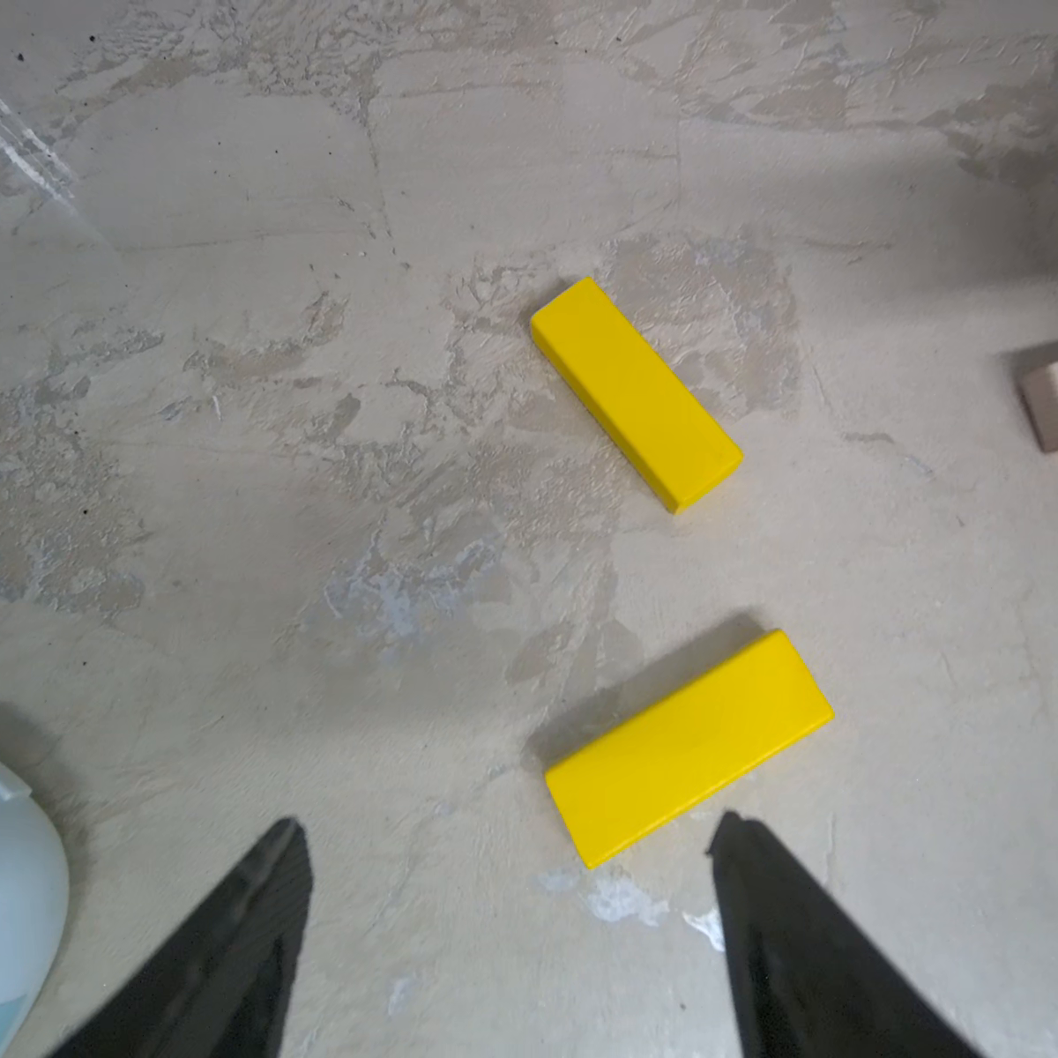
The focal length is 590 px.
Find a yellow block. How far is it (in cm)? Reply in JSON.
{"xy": [754, 703], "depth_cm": 19.1}
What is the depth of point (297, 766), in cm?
21.1
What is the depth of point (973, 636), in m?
0.204
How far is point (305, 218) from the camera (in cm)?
27.4
